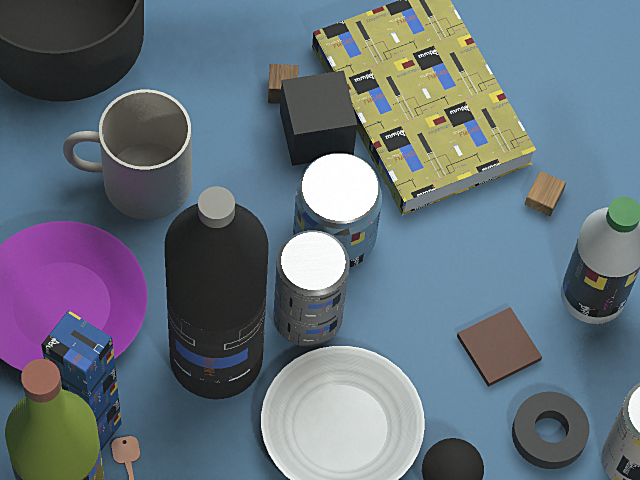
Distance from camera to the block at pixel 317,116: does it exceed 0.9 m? yep
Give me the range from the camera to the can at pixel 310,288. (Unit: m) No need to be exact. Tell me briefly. Somewhere near 1.8 m.
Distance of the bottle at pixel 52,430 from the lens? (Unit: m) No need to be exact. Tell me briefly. Around 1.7 m.
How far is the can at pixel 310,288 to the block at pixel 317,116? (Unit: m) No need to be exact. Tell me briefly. Best guess: 0.2 m.
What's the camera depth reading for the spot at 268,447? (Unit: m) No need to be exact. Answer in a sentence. It's roughly 1.9 m from the lens.
